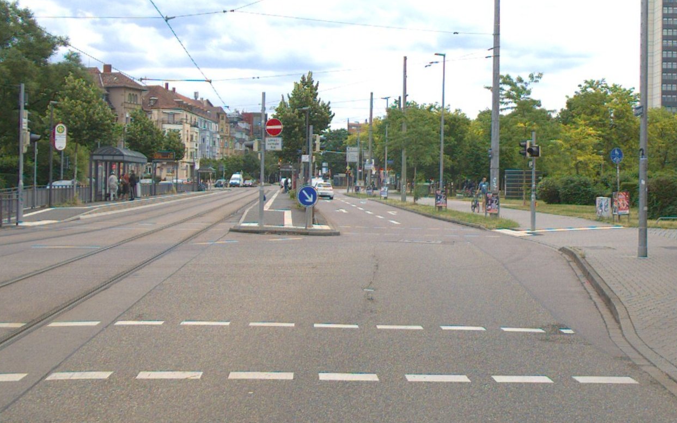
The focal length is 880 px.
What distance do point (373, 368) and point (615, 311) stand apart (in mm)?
4975

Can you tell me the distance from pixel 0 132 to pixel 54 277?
5565cm

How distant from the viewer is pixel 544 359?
314 inches

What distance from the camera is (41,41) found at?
62571 mm

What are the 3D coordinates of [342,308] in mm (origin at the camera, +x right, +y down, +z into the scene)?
(57, 1165, 11175)

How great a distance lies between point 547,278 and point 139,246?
10.5 m

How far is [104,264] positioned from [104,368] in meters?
9.87

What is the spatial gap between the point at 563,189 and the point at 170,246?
48.1 m

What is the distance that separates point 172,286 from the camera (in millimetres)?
13037

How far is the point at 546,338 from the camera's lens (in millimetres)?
9179

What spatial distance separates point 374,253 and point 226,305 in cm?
948

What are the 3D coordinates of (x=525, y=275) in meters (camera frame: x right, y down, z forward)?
(3.49, 1.14, 16.27)

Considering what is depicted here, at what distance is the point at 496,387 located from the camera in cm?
684

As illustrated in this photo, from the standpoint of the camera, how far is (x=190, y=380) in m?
6.85

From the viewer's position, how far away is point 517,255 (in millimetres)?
21279

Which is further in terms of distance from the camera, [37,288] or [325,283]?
[325,283]

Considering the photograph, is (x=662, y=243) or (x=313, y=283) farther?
(x=662, y=243)

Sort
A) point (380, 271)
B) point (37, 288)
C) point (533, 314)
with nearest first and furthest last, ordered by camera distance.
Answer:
point (533, 314) → point (37, 288) → point (380, 271)

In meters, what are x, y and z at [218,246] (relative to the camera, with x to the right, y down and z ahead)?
(-2.92, 0.80, 21.77)

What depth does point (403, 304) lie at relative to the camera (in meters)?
11.8

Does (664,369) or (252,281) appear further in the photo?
(252,281)

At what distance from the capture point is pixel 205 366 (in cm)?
736

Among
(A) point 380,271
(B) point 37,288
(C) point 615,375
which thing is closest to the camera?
(C) point 615,375
